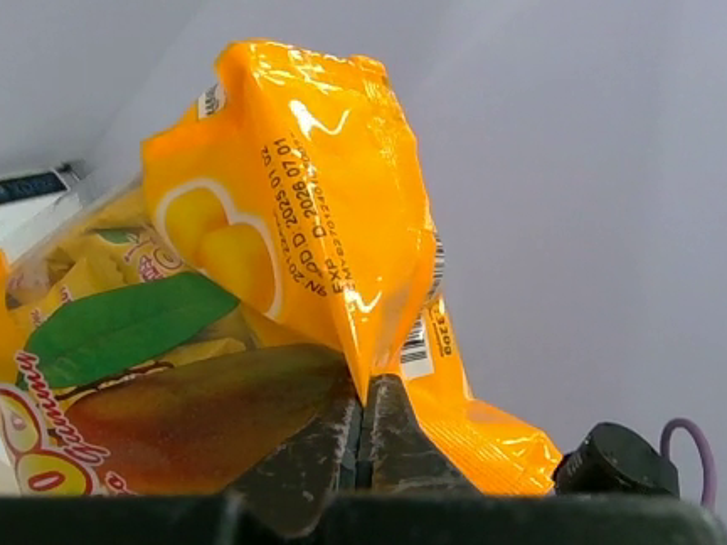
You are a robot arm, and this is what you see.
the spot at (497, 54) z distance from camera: 67.5cm.
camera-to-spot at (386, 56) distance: 72.3cm.
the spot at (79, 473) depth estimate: 16.5cm.
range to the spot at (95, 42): 70.8cm.
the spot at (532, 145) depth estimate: 68.0cm.
